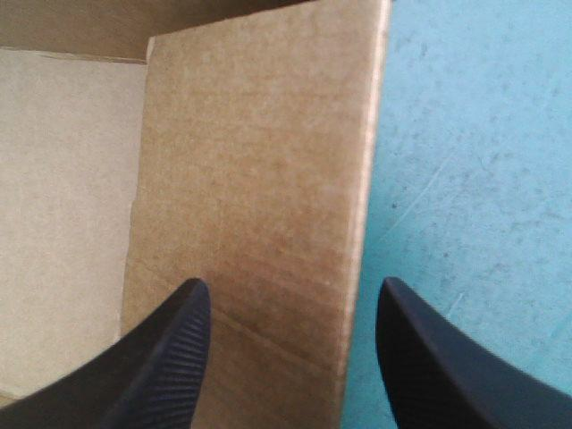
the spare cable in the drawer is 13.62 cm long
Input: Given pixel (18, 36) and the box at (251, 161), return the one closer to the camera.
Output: Going with the box at (251, 161).
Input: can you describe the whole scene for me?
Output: brown cardboard panels, probably part of a box, fill the left and middle of the view. a blue surface with some faint pale scratches or marks is on the right. two dark rounded tips poke in from the bottom edge.
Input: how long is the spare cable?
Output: 13.62 cm
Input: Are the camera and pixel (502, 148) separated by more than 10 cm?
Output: yep
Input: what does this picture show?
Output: a close-up of brown cardboard that looks like part of a box, next to a blue surface.
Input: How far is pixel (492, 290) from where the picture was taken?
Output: It's roughly 19.8 cm from the lens.
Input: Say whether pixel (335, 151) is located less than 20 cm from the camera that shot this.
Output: yep
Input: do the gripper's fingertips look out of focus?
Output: yes, they're blurry
